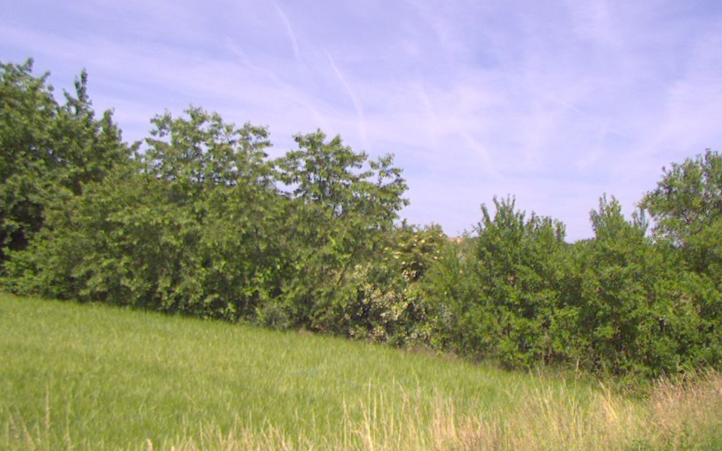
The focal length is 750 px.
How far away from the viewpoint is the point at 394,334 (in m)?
21.1

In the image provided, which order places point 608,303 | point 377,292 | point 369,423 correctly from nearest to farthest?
1. point 369,423
2. point 608,303
3. point 377,292

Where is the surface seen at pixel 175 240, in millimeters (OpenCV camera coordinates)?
(-5612, 451, 22596)

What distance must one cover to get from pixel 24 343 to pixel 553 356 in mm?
13063

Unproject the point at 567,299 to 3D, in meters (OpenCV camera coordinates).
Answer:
(5.55, 1.92, 19.96)

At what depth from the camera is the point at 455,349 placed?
21.0m

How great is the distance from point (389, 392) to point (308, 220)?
415 inches

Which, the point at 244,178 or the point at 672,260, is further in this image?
the point at 244,178

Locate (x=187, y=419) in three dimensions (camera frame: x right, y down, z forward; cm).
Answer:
(-234, 250, 979)

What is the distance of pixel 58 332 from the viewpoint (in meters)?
18.5

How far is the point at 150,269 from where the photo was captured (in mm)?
23349

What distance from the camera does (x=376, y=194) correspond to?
2275 centimetres

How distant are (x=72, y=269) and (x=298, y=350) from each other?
35.5ft

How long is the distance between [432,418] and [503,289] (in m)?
9.20

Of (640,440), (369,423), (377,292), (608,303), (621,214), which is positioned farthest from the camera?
(377,292)

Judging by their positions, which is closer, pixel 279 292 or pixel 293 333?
pixel 293 333

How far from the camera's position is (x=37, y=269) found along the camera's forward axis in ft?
89.1

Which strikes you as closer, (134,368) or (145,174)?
(134,368)

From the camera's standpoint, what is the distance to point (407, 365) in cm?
1824

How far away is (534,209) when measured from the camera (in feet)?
70.5

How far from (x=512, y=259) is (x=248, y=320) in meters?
8.26

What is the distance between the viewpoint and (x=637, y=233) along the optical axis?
18.8 m

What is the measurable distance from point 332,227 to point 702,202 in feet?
33.9
